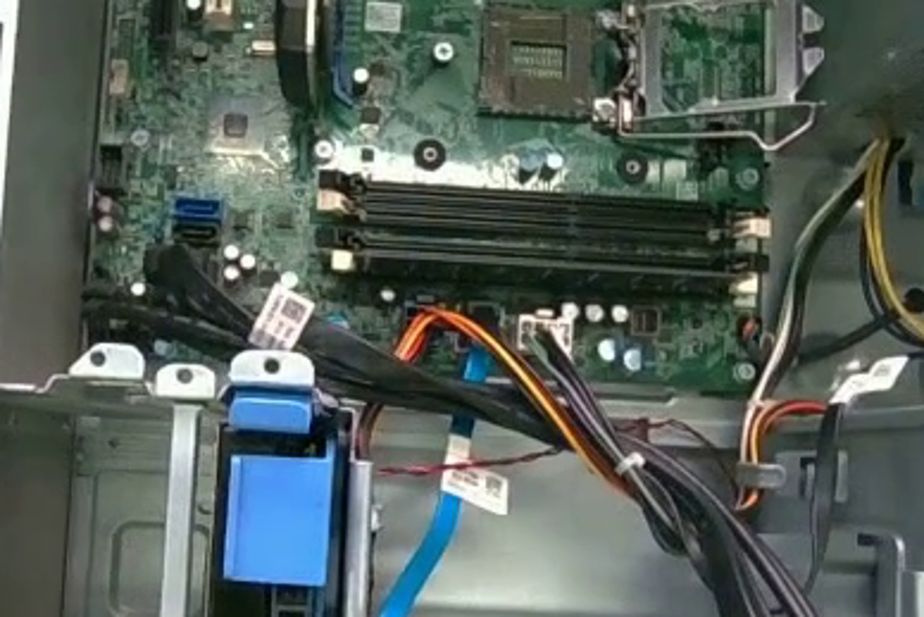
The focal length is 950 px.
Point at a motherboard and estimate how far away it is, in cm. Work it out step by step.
Pixel: (410, 82)
Edge pixels: (107, 63), (763, 102)
Span in pixels = sqrt((763 - 107)^2 + (102 - 63)^2) = 657 px
Physical span: about 23.4 cm
Distance = focal length * physical span / span in pixels = 950 * 23.4 / 657 = 33.8 cm
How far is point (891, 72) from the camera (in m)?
0.287
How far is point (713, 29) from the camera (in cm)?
35.0
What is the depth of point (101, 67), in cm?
34.1
